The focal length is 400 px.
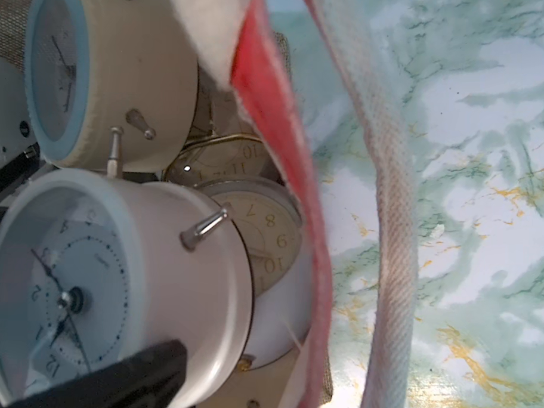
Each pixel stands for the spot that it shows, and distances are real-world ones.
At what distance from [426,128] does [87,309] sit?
245mm

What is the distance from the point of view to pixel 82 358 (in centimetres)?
12.3

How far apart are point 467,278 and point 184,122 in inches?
8.37

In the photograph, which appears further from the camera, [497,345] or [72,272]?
[497,345]

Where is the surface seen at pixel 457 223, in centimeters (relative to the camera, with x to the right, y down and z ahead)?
(12.7, 1.3, 28.3)

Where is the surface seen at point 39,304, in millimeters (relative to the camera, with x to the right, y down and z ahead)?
(-82, 33, 134)

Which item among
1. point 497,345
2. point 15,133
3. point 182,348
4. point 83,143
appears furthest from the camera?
point 497,345

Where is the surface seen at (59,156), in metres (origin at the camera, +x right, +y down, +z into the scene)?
(-0.100, -0.021, 0.185)

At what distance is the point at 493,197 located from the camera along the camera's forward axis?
0.279 metres

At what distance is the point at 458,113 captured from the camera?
0.283 metres

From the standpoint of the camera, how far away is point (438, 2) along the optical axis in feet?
0.942

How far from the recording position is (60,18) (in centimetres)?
18.8

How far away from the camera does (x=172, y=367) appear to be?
0.110 meters

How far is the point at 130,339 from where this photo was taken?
4.29 inches

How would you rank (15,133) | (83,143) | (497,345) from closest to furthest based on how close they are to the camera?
(83,143) < (15,133) < (497,345)

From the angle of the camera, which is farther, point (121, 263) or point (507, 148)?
point (507, 148)

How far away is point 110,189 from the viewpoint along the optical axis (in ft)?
0.381

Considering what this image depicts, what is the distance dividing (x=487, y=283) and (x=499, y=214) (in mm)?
44

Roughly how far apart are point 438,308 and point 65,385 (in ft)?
0.851

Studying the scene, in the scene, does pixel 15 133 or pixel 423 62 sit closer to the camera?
pixel 15 133

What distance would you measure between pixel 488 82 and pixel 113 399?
288 millimetres

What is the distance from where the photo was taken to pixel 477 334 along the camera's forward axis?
0.918 feet
